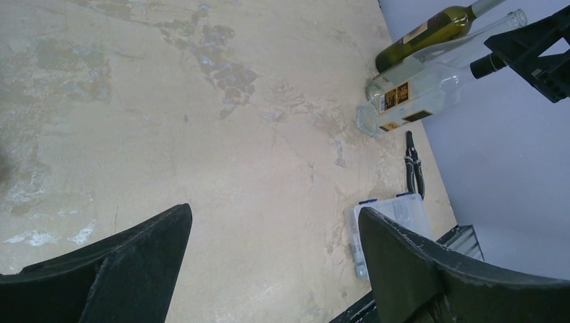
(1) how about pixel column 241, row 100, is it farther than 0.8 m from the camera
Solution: no
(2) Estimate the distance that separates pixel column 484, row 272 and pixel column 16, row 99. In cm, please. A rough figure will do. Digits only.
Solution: 44
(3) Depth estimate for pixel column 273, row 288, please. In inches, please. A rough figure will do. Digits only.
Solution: 17
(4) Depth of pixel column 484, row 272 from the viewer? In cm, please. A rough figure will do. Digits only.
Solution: 7
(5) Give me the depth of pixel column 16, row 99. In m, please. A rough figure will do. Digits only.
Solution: 0.32
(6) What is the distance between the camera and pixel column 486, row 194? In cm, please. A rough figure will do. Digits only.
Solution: 74
